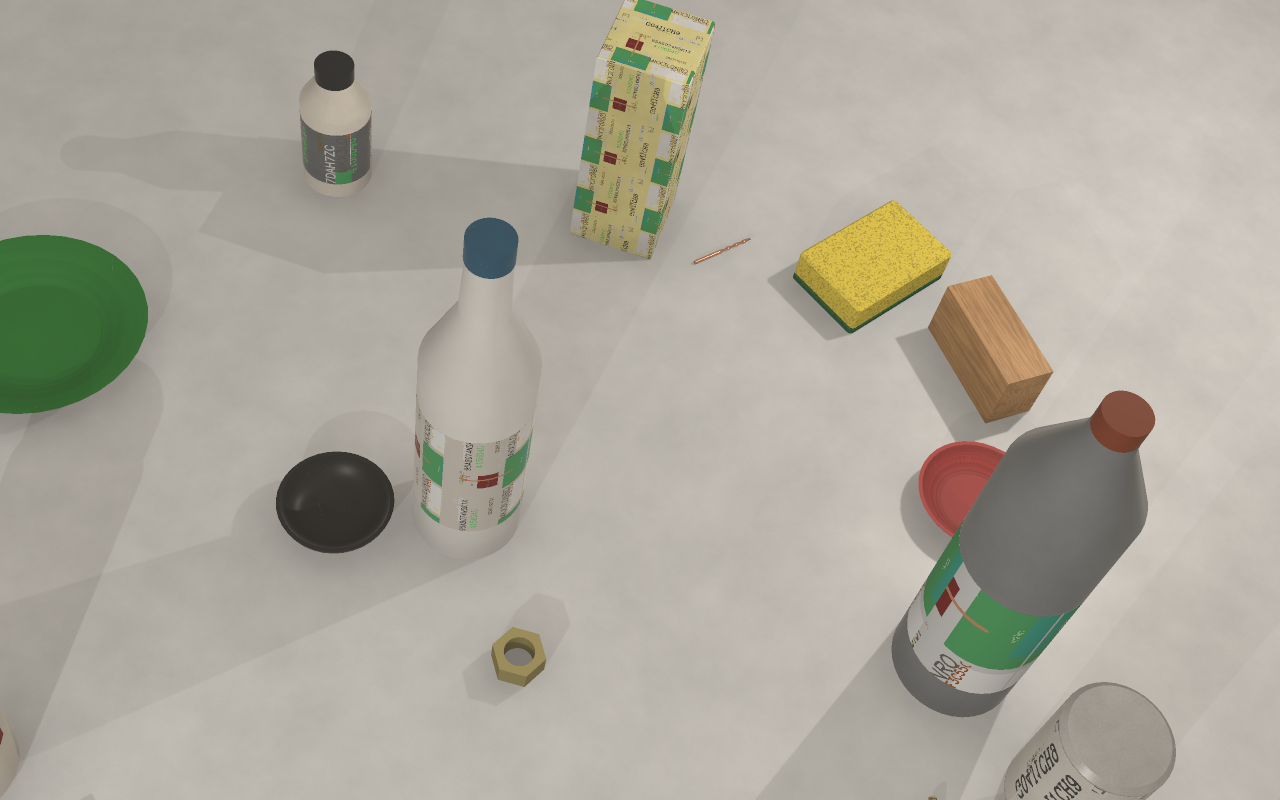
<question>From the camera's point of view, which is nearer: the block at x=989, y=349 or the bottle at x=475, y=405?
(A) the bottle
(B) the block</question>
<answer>(A) the bottle</answer>
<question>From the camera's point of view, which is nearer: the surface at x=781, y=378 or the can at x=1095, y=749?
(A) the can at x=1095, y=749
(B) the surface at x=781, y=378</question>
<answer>(A) the can at x=1095, y=749</answer>
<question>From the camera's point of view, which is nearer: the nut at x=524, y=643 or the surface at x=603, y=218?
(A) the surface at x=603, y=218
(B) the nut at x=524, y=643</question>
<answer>(B) the nut at x=524, y=643</answer>
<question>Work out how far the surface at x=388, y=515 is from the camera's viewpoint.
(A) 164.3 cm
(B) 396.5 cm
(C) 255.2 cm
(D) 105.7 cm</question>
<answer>(D) 105.7 cm</answer>
